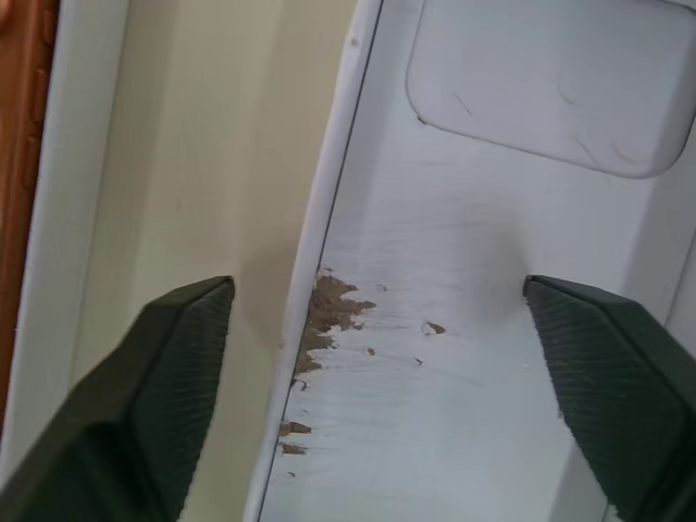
The camera sees the spot at x=380, y=250 at a depth of 10.3 centimetres.
Along the camera's viewing axis, the thin white sheet at x=555, y=87 is 10.1 centimetres out.
The camera depth at the spot at x=314, y=307 is 10.4 centimetres.
From the lens, the spot at x=225, y=94 is about 11.0 centimetres away.
In this image, the depth of the spot at x=494, y=459 is roughly 10.9 centimetres.
The distance from the camera to the spot at x=333, y=423 comes out to 10.8 centimetres.
A straight line from the spot at x=421, y=350 to the spot at x=314, y=307 would be 2.8 centimetres long.
The depth of the spot at x=421, y=350 is 10.6 centimetres.
